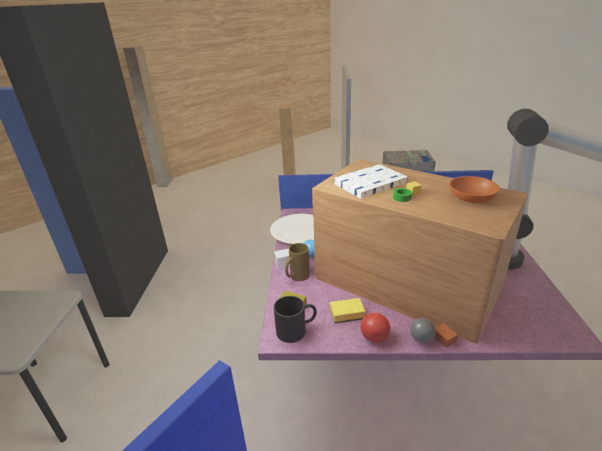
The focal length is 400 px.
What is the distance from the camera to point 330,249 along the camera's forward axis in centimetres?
122.7

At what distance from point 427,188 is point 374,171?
0.553ft

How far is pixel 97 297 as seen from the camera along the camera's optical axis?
2.19m

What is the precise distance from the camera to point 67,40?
174.5 cm

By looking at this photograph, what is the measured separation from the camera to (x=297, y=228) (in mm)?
1608

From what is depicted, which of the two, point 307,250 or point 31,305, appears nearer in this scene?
point 307,250

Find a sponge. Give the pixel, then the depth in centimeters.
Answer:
(347, 310), 114.1 centimeters

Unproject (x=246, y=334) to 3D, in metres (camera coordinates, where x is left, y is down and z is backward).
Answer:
(0.292, 0.581, -2.113)

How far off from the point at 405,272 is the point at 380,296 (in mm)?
136

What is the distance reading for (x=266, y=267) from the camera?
261.9 centimetres

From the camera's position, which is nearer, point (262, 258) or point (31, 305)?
point (31, 305)

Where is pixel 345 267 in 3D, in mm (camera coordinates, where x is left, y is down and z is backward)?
(-136, 132, -1224)

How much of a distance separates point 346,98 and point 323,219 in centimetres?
182.6

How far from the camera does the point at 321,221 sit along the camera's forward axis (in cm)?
119.7

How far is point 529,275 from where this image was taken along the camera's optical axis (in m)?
1.29

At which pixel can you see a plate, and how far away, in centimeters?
(293,228), 161.0 centimeters

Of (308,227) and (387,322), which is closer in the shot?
(387,322)

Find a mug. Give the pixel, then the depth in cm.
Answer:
(291,324), 105.3 cm

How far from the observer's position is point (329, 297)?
1245mm

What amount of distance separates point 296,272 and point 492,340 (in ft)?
1.98
